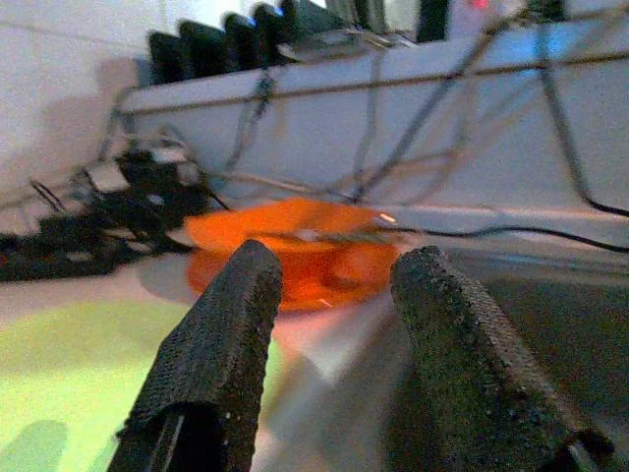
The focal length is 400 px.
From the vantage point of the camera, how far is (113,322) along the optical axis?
1.064 ft

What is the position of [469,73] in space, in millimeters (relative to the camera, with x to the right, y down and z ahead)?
(174, -179, 439)

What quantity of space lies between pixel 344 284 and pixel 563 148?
280mm

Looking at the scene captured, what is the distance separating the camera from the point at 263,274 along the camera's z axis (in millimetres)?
88

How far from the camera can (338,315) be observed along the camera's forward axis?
0.329 m

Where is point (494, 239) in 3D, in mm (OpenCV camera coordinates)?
(216, 7, 468)

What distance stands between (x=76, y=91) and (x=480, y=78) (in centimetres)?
66.7

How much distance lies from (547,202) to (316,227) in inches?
10.41

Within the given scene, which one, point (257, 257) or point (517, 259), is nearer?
point (257, 257)

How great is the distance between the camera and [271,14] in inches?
24.40

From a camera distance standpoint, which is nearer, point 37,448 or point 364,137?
point 37,448

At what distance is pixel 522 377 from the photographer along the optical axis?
0.060 metres

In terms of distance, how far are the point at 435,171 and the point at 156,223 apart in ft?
1.352

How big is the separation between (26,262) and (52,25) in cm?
44.8

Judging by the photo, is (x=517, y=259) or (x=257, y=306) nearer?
(x=257, y=306)

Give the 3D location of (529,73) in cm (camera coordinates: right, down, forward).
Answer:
(22.8, -16.9, 41.3)

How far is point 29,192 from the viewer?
2.173ft

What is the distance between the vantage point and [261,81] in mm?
571

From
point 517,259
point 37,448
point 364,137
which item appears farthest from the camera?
point 364,137

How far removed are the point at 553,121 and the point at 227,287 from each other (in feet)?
1.483

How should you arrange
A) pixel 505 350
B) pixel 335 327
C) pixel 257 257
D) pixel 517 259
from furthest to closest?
pixel 517 259 > pixel 335 327 > pixel 257 257 > pixel 505 350

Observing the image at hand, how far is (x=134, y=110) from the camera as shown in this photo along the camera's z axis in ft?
2.439

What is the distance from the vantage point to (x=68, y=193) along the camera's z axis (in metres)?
0.696
